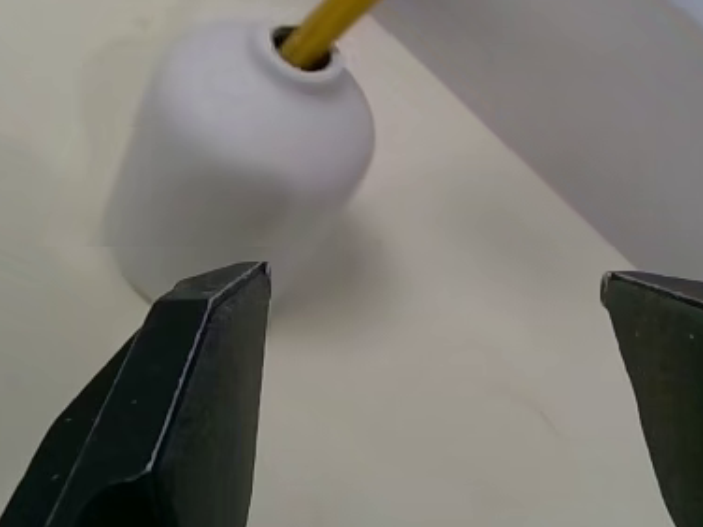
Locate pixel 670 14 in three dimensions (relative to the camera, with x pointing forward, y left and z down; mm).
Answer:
(682, -307, -240)

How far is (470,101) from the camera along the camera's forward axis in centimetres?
43.5

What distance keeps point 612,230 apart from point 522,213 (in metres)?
0.070

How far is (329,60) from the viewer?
0.213m

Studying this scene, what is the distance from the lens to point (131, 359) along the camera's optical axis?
0.072 metres

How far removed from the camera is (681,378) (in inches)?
3.26

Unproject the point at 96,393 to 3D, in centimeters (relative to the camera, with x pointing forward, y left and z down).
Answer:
(6.9, 2.3, 1.2)

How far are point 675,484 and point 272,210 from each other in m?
0.145

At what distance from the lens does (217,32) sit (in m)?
0.218

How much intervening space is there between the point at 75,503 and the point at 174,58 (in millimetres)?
177

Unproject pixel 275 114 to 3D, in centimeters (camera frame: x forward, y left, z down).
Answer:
(20.3, 2.1, -4.1)

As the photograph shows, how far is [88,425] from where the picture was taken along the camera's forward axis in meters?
0.067

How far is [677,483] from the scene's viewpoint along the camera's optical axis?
0.280 feet

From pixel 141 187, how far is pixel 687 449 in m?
0.181

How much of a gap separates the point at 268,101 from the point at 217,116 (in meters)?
0.014

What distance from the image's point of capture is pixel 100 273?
10.03 inches

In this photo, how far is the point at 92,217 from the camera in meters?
0.266
